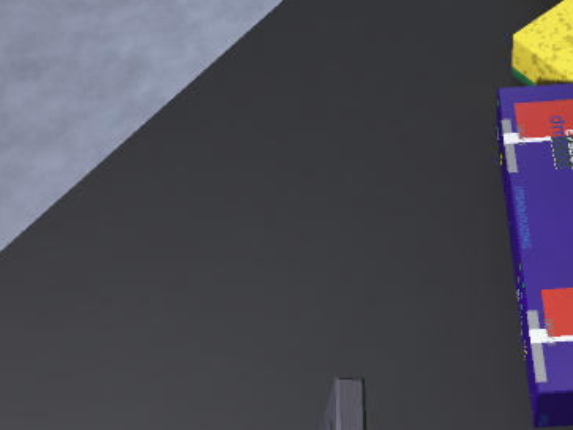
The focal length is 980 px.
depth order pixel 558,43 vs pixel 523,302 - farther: pixel 558,43
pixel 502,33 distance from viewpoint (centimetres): 61.3
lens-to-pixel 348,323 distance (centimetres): 50.7
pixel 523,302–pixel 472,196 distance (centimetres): 9.3
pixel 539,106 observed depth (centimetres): 52.4
